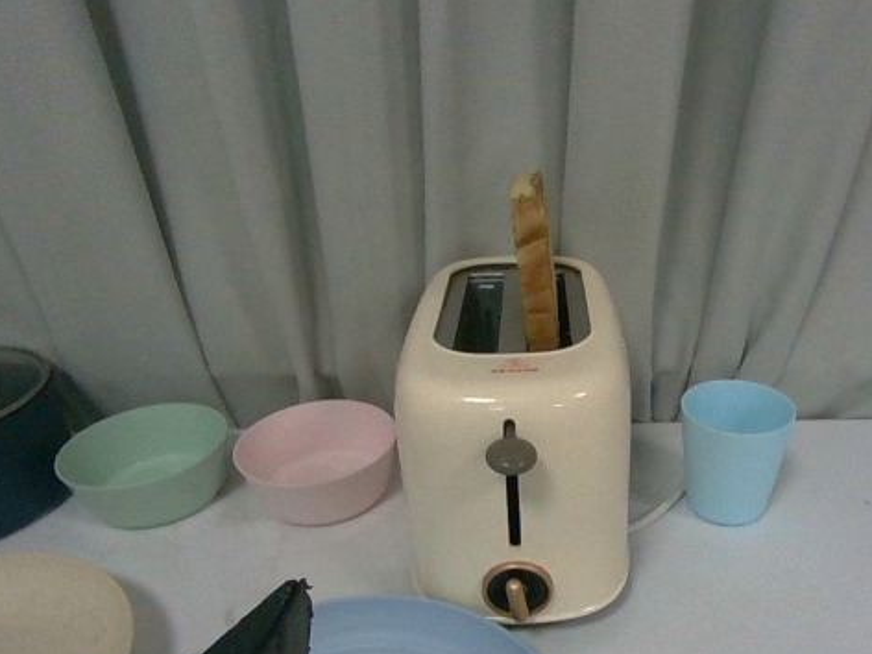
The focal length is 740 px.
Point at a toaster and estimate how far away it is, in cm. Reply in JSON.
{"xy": [514, 436], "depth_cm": 36.3}
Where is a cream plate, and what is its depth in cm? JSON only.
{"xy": [30, 630], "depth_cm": 43.7}
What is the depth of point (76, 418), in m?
0.61
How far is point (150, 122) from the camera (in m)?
0.49
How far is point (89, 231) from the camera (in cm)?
52.0
